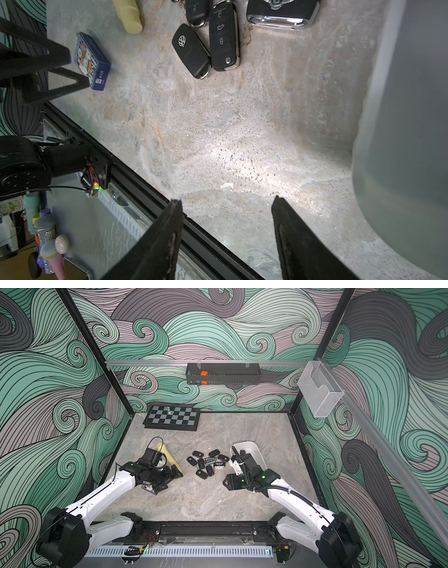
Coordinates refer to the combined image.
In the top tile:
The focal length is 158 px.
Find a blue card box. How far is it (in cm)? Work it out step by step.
Pixel: (91, 60)
Endpoints: (77, 39), (105, 83)
Apparent size = √((105 − 77)² + (83 − 39)²) = 52 px
Real size ≈ 10.8 cm
Distance from the camera = focal length × real size / apparent size = 158 × 10.8 / 52 = 32.8 cm
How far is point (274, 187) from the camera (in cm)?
18.0
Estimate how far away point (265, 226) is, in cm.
18.7
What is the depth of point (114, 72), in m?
0.306
